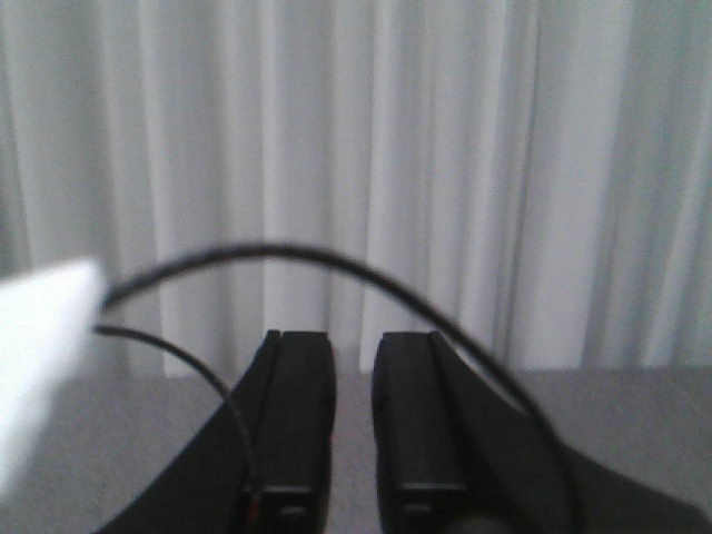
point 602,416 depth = 66.9 centimeters.
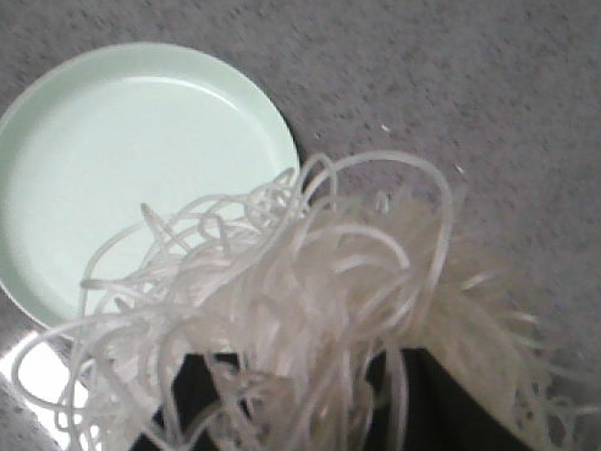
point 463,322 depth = 12.6 centimeters.
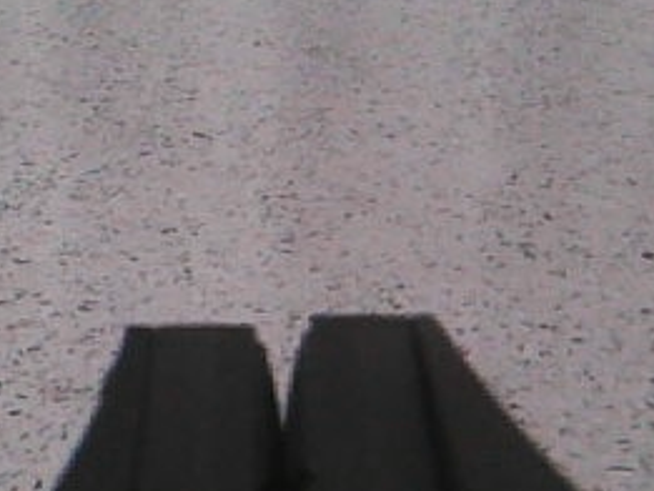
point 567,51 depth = 42.4 centimeters.
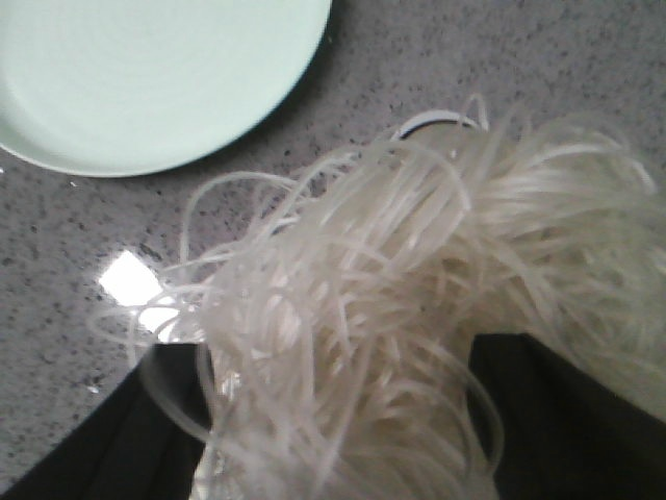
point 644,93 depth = 22.5 centimeters.
